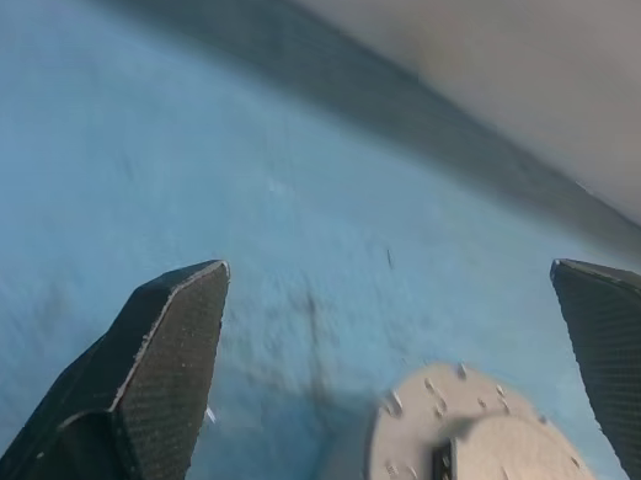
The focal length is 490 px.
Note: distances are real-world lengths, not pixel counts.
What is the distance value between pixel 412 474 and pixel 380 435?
0.045 feet

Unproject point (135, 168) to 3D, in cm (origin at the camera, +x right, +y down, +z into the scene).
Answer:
(-8.3, -3.3, 22.3)

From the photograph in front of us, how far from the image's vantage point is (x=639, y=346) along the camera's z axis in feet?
0.239

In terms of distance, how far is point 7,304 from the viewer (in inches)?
5.91

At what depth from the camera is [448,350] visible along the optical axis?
241mm

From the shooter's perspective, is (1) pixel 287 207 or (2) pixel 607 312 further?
(1) pixel 287 207

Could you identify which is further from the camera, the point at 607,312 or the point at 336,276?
the point at 336,276

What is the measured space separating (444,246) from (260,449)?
7.88 inches

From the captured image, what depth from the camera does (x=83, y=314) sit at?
0.524 feet

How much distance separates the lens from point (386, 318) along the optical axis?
0.235m

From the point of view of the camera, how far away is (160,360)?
0.071 m

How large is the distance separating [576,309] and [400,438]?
0.214 ft

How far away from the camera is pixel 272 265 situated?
0.222 m

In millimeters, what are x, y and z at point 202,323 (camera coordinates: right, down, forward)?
(-22, 15, 90)

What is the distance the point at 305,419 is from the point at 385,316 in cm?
7.6

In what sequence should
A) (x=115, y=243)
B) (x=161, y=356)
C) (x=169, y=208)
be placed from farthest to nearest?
(x=169, y=208), (x=115, y=243), (x=161, y=356)

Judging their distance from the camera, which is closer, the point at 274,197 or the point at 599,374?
the point at 599,374

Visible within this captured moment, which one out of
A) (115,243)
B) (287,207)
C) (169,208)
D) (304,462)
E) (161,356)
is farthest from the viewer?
(287,207)

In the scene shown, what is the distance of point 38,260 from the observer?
0.166 metres

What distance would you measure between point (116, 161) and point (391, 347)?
0.489 ft

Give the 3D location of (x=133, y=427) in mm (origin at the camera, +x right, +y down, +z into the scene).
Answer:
(-24, 24, 63)

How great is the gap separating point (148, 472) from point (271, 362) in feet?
0.383

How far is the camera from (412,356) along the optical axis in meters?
0.224
